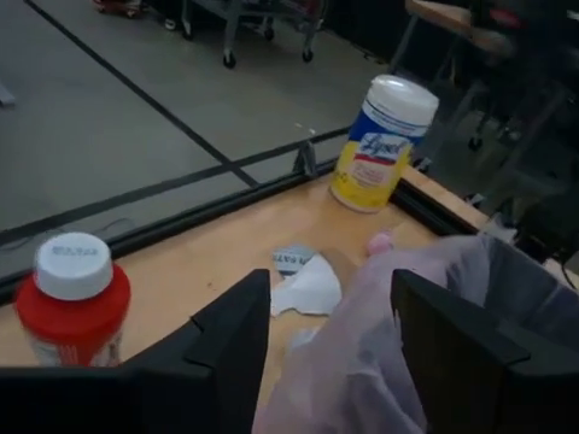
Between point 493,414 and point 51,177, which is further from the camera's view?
point 51,177

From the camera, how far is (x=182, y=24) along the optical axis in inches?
139.94

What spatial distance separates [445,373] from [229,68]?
3.621 meters

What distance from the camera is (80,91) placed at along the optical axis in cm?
243.9

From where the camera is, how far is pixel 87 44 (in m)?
2.978

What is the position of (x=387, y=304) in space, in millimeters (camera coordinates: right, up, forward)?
(51, -45, 199)

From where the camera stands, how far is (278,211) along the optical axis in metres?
0.625

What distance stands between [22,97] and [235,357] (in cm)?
270.5

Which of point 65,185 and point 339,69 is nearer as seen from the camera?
point 65,185

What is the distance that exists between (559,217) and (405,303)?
0.632 meters

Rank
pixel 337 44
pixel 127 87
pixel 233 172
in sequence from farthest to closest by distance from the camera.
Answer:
pixel 337 44 > pixel 127 87 > pixel 233 172

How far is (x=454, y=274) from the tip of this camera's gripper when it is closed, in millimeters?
156

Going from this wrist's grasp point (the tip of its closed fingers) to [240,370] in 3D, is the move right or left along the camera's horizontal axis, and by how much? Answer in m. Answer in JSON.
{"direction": "left", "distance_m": 0.022}

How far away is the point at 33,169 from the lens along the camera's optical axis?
179.4cm

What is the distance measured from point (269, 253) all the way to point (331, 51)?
15.324ft

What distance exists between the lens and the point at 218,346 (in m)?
0.064

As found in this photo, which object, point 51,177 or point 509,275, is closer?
point 509,275

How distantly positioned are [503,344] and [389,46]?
17.009ft

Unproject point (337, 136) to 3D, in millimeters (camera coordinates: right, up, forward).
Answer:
(368, 616, 2999)

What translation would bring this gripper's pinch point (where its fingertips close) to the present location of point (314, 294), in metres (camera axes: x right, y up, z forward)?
(0.020, -0.082, 0.402)

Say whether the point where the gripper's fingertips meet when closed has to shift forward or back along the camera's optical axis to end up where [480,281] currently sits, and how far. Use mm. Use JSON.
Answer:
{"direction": "forward", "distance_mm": 144}

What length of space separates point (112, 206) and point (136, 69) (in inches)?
61.67

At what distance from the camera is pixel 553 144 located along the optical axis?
10.035 ft

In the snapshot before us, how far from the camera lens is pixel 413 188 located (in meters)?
0.764

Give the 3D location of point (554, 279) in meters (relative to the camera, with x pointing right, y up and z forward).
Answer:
(0.186, -0.044, 0.267)

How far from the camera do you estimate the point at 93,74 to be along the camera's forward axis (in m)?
2.645

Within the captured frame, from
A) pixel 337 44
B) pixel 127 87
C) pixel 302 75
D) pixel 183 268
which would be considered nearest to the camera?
pixel 183 268
